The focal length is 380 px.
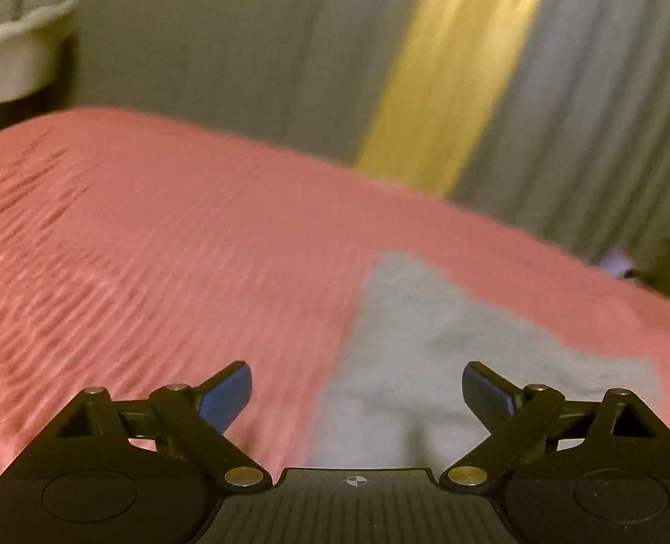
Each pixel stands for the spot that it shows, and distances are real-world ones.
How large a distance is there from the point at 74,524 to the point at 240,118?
3.918 ft

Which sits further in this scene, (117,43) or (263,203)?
(117,43)

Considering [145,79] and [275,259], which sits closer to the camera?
[275,259]

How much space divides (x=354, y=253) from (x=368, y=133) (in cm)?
81.8

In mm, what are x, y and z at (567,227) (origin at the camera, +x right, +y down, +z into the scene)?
(840, -166, 1191)

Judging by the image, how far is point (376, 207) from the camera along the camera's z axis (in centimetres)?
50.1

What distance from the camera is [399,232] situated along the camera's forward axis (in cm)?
46.6

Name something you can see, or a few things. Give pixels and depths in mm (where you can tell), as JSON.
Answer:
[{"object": "grey pants", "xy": [456, 361]}, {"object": "yellow strip", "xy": [456, 68], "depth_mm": 961}, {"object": "pink bedspread", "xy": [152, 270]}]

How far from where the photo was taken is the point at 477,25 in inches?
34.53

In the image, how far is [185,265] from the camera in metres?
0.32

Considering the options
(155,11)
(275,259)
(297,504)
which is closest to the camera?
(297,504)

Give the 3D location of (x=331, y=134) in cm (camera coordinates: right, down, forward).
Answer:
(-1.2, -42.1, 111.6)

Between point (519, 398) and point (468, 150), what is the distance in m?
1.15

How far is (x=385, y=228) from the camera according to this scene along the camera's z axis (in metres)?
0.46

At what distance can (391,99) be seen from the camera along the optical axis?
1053 mm

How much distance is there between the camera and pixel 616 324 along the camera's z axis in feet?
1.46

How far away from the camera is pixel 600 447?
0.06m

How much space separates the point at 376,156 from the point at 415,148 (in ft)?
0.41
